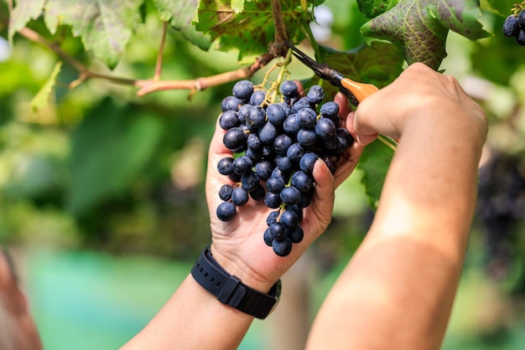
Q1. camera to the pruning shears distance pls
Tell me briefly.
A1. It's roughly 694 mm from the lens.

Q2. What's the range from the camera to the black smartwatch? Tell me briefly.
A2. 789 mm.

